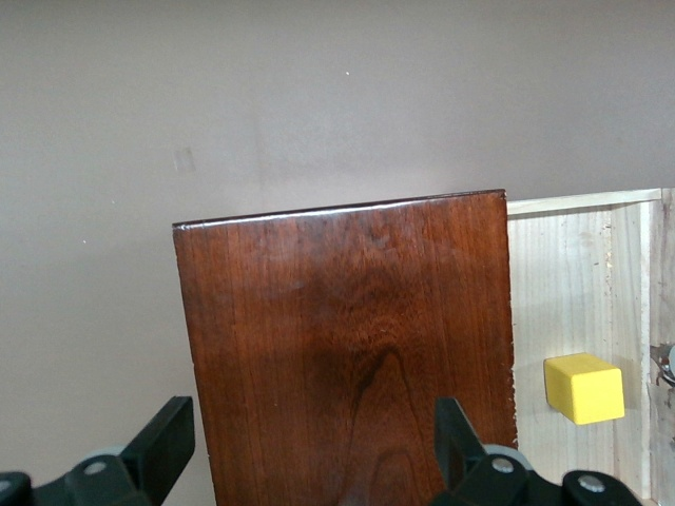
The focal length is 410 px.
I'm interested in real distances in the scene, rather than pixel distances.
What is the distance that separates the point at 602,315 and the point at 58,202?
65.2 cm

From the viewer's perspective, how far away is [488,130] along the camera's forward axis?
0.51 meters

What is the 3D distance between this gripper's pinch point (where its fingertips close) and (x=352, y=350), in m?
0.16

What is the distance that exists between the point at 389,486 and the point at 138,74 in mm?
530

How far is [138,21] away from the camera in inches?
19.23

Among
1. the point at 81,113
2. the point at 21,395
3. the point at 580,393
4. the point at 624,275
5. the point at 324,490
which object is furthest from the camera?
the point at 21,395

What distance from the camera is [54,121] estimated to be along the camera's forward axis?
0.50m

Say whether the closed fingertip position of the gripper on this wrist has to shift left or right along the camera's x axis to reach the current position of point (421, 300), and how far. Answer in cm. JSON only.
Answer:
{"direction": "right", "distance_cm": 7.3}

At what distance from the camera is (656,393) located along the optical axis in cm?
38.8

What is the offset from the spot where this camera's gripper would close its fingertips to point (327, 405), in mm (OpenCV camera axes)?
(0, 57, 166)

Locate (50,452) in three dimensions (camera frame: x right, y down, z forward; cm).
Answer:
(-39.9, 26.8, 55.6)

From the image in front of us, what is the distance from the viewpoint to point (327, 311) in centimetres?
32.1

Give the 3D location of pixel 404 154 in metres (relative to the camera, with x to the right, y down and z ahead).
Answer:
(0.080, -0.129, 0.512)

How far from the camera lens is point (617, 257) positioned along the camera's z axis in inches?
16.07

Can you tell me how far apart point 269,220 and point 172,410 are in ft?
0.63

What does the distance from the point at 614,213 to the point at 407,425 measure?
0.29 metres

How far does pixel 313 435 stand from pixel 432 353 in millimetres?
119

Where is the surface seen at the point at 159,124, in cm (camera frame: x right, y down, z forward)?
(-22.5, -16.5, 50.5)

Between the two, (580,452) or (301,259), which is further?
(580,452)

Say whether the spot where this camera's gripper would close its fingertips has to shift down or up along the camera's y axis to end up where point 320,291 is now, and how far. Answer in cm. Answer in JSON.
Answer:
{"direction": "up", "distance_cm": 3.6}

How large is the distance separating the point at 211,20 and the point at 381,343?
1.423 feet

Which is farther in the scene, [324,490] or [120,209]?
[120,209]

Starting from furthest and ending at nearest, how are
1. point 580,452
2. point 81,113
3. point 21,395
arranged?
point 21,395
point 81,113
point 580,452

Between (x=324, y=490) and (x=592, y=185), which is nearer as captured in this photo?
(x=324, y=490)

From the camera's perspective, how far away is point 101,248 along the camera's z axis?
0.52m

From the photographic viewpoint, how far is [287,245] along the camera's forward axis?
314 mm

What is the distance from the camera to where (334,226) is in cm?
31.3
